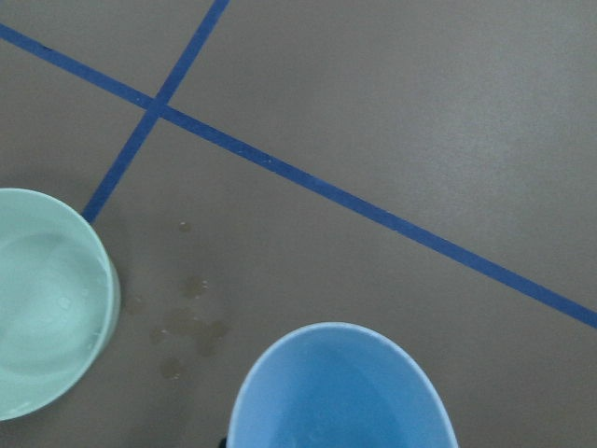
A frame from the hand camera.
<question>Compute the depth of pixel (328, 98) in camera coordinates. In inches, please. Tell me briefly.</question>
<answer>It's 11.1 in away.</answer>
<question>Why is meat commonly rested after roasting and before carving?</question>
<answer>Resting helps the meat retain its juices when it is carved.</answer>
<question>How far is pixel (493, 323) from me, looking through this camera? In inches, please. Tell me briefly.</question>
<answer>Around 11.4 in.</answer>
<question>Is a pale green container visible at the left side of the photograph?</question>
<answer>Yes, it is visible.</answer>
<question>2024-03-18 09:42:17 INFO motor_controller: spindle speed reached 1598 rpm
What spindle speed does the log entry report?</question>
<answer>The log entry reports a spindle speed of 1598 rpm.</answer>
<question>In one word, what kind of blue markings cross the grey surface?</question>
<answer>Lines</answer>
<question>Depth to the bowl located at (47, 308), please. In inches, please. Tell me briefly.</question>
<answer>9.8 in or so.</answer>
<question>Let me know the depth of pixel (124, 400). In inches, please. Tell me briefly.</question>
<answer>Pixel (124, 400) sits about 9.9 in away.</answer>
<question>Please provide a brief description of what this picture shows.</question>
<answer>The picture shows a pale green container and a light blue container on a grey surface marked with crossing blue lines, with several wet-looking spots between them.</answer>
